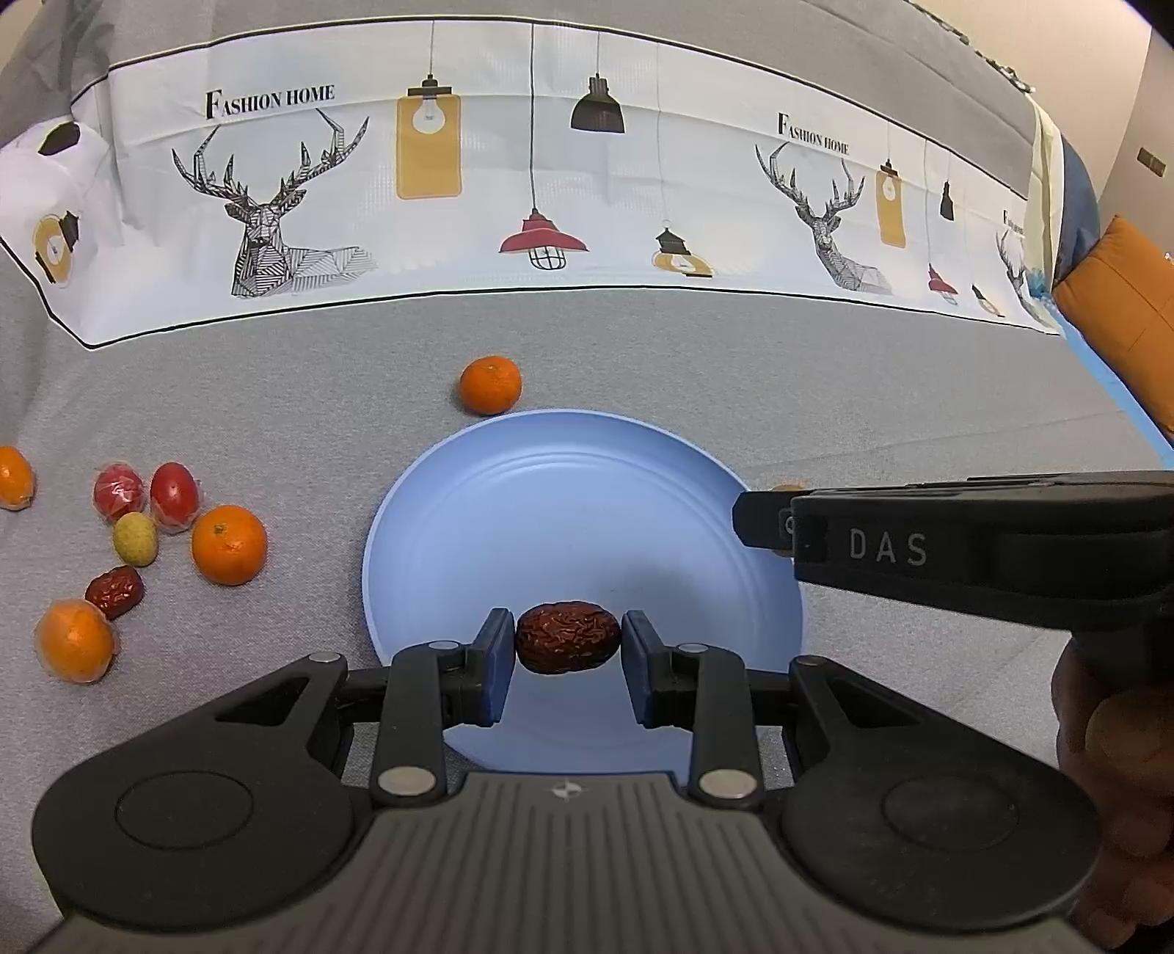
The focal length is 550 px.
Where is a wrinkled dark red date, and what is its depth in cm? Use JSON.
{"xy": [567, 635], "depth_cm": 13.4}
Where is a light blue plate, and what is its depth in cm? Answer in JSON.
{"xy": [573, 507], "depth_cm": 28.1}
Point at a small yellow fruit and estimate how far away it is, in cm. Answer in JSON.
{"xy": [134, 540], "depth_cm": 20.3}
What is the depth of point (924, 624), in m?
0.267
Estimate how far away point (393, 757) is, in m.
0.065
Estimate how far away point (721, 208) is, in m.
0.524
